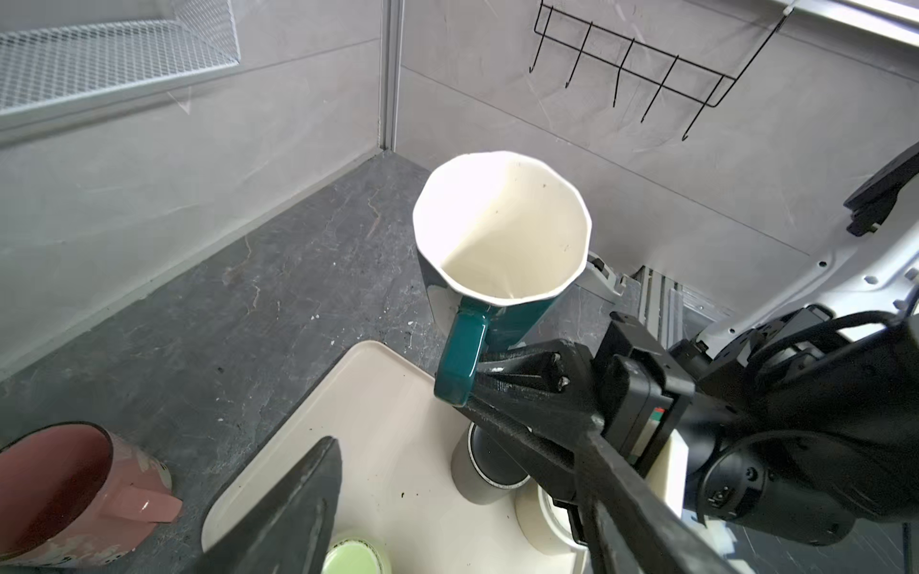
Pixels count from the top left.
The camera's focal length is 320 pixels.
To reach the mug at x=501, y=228, the tray at x=358, y=378 would have to move horizontally in the image, toward the right.
toward the tray at x=358, y=378, the camera-relative depth direction for the mug at x=501, y=228: farther
Considering only the image's vertical axis, the way the mug at x=501, y=228 lies from the tray at x=358, y=378 is up.
